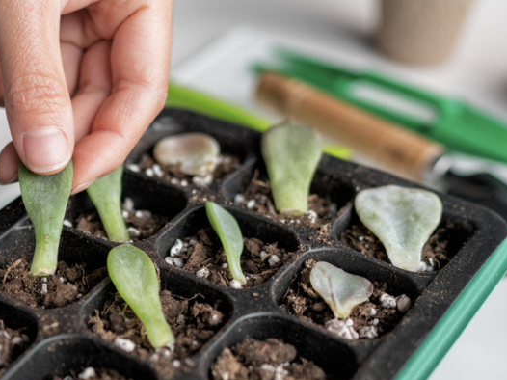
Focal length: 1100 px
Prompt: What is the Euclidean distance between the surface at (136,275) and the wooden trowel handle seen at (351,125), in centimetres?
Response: Around 20.1 centimetres

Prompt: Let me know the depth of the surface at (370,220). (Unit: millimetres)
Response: Around 369 millimetres

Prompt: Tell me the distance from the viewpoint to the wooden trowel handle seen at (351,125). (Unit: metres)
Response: Around 0.495 metres

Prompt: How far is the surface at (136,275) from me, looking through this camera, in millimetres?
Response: Around 338 millimetres

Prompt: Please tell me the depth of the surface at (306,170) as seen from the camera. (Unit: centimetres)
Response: Around 38.6 centimetres

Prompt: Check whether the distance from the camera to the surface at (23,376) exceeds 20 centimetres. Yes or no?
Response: Yes

